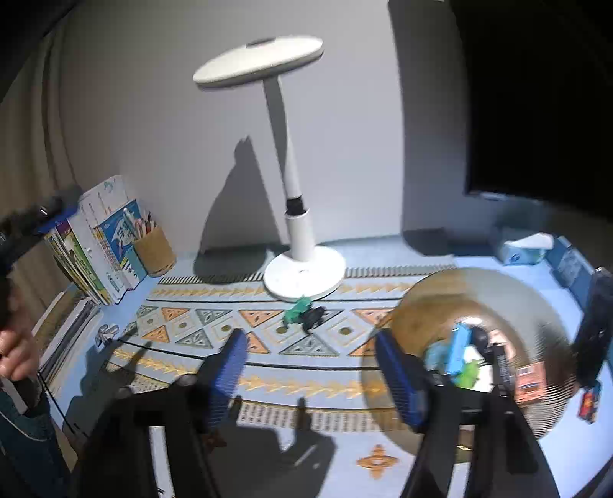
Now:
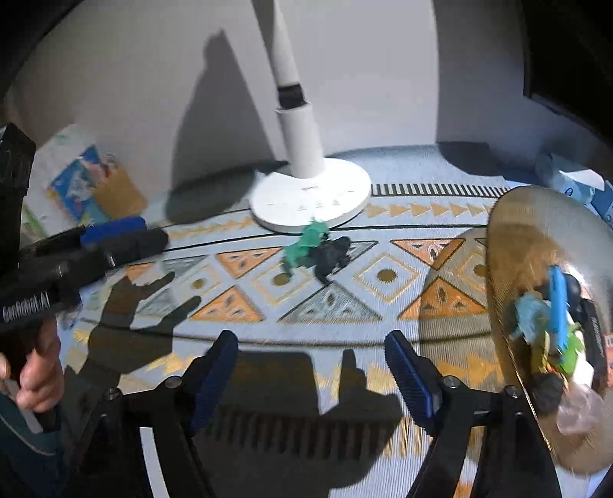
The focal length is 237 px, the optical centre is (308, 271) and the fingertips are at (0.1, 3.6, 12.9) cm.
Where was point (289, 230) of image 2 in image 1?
[288, 299]
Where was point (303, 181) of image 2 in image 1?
[299, 264]
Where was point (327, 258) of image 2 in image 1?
[310, 319]
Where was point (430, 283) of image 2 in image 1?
[373, 336]
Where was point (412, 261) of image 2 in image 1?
[364, 323]
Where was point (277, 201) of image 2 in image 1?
[281, 278]
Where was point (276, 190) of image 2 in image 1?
[281, 269]
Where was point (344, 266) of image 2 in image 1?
[320, 324]
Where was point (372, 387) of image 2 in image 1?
[329, 391]
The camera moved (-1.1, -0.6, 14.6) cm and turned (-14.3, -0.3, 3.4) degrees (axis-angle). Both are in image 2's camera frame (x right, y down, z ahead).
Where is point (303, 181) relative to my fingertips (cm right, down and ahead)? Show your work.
Match in image 1: (299, 264)
Lens distortion: too large to triangulate
Estimated depth ≈ 30.1 cm
Right of the camera ≈ -0.7 cm
Down from the camera ≈ -12.1 cm
From the fingertips = (right, down, depth) − fingertips = (-0.7, -12.1, 30.1) − (0.1, 3.6, 12.9) = (-0.8, -15.7, 17.2) cm
Would closing now pinch that exact spot? no
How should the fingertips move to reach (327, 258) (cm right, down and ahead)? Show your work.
Match in image 1: (310, 319)
Lens distortion: small
Without the rotation = (310, 319) rotated by (14.3, 0.3, -3.4) degrees = (312, 259)
Disparity in x = 312 − 327 = -15 px
Pixels from centre = 312 − 308 = 4 px
Depth = (focal length × move right − pixels from centre × move ahead) ÷ disparity = (237 × (-1.1) − 4 × 14.6) ÷ (-15) = (-260.7 − 58.4) ÷ (-15) = -319.1 ÷ (-15) = 21.3 cm
Right of the camera = (x − centre x) × depth ÷ focal length = (327 − 308) × 21.3 ÷ 237 = 1.7 cm
Down from the camera = (y − centre y) × depth ÷ focal length = (258 − 271) × 21.3 ÷ 237 = -1.2 cm
From the fingertips = (right, down, depth) − fingertips = (1.7, -1.2, 21.3) − (0.1, 3.6, 12.9) = (1.6, -4.8, 8.4) cm
Would closing now pinch that exact spot? no
